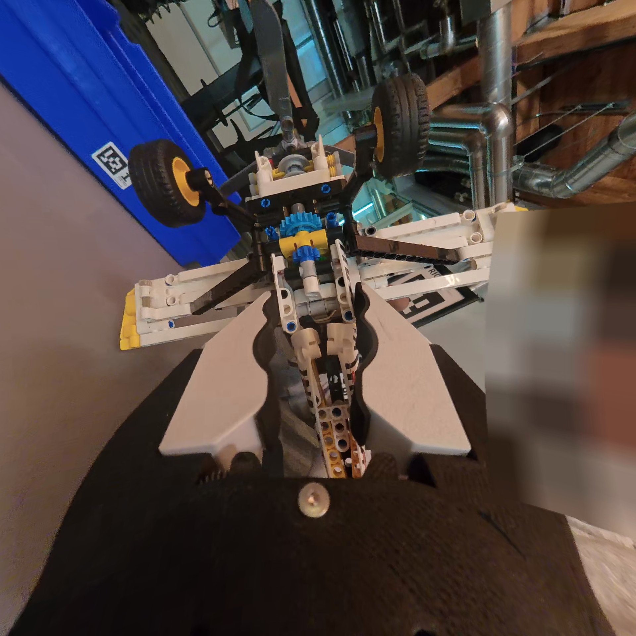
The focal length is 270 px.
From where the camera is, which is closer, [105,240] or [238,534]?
[238,534]

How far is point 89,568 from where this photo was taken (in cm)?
4.5

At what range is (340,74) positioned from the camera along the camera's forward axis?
4.66m

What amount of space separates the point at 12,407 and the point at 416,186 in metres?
4.76

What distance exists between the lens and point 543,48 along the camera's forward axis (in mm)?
1956

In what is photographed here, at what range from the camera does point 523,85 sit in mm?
2357

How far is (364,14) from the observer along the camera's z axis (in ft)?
11.91

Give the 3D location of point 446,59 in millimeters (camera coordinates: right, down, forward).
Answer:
(1342, -2710, 2797)

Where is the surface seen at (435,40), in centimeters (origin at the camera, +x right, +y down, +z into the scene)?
(101.6, -241.0, 231.6)

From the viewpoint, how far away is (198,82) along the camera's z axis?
14.021ft

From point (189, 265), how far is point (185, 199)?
327 millimetres

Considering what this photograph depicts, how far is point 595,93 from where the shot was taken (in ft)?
7.02

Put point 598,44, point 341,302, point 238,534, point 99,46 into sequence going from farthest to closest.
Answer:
point 598,44 → point 99,46 → point 341,302 → point 238,534

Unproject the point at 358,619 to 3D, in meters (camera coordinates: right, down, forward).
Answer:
(0.006, 0.043, 0.038)

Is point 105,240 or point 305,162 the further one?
point 105,240

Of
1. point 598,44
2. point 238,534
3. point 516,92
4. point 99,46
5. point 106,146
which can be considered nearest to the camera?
point 238,534

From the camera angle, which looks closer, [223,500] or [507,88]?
[223,500]

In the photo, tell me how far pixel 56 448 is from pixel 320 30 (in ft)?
20.65

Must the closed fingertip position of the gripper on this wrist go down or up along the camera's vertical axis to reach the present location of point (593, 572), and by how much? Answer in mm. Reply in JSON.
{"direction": "down", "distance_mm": 223}

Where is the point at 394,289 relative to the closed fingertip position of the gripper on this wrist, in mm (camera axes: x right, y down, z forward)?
(45, -2, 5)

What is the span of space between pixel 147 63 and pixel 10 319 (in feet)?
1.47

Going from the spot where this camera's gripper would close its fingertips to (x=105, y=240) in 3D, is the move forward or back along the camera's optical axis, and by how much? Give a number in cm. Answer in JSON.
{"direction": "forward", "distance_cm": 12.6}

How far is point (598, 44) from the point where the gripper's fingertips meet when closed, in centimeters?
284.7

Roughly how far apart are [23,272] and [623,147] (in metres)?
2.60

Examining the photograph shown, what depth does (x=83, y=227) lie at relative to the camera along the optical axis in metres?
0.26

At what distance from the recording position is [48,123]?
27.6 cm

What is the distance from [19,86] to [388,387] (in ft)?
1.41
